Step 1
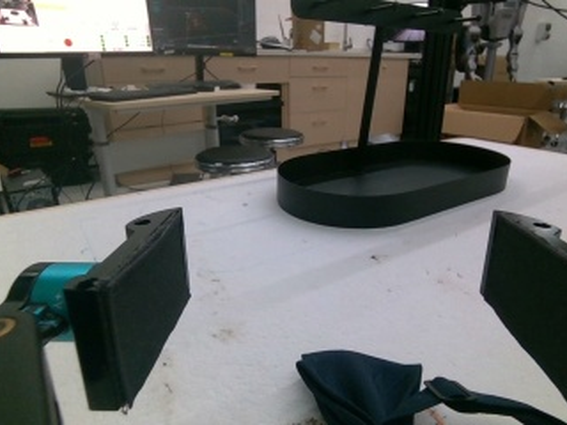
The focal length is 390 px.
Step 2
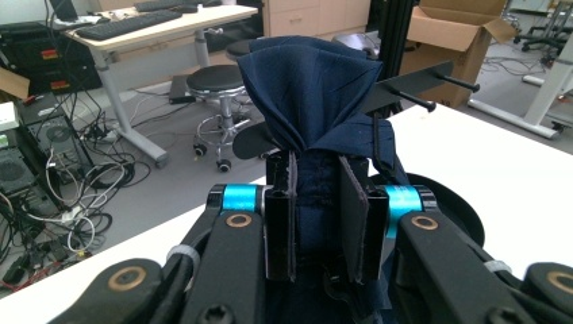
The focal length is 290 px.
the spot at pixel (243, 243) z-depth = 6.4 centimeters
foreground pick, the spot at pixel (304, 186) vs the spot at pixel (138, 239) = The spot at pixel (304, 186)
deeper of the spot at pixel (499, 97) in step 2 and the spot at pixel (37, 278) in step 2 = The spot at pixel (499, 97) in step 2
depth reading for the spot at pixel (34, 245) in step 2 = 112.4 centimeters
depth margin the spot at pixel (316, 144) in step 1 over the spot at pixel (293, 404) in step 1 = 307.1 centimeters
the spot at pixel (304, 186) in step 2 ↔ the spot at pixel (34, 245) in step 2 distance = 145.4 centimeters
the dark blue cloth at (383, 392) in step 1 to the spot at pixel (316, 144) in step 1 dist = 315.4 centimeters
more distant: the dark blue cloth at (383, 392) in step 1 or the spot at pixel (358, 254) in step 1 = The spot at pixel (358, 254) in step 1
